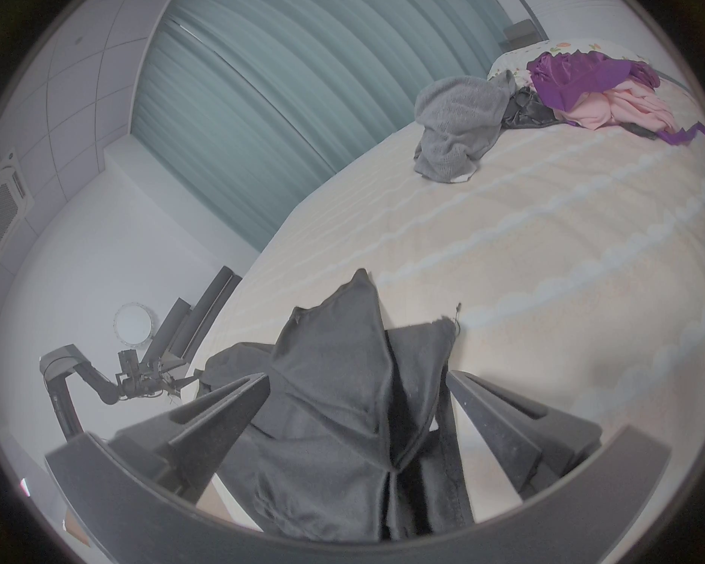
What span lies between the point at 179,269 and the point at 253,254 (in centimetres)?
99.9

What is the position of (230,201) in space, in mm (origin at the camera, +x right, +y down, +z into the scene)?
(-1447, -944, 1976)

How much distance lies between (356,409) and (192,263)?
2613 millimetres

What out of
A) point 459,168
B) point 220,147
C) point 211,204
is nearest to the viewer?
point 459,168

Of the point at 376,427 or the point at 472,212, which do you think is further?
the point at 472,212

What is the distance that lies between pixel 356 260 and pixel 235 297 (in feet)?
2.600

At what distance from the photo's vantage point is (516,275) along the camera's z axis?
0.118 metres

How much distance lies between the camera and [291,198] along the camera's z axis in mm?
1798

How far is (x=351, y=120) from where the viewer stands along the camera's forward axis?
113.7 centimetres

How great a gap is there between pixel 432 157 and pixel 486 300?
0.215 meters

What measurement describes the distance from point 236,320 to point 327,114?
57.36 inches

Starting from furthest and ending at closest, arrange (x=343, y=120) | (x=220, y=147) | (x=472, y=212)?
1. (x=220, y=147)
2. (x=343, y=120)
3. (x=472, y=212)

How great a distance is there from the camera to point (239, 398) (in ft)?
0.218

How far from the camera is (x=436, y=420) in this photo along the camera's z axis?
0.097m

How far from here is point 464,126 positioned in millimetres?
211

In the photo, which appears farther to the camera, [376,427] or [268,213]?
[268,213]

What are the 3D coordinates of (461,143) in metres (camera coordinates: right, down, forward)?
(0.149, -0.190, 0.211)

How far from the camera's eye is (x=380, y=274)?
228 millimetres

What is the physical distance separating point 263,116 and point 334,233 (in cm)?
160.0

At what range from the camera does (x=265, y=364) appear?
0.251m

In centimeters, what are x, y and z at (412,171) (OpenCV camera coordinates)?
(12.4, -22.7, 35.9)

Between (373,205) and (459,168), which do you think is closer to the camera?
(459,168)

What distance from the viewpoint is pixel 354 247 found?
0.318 m
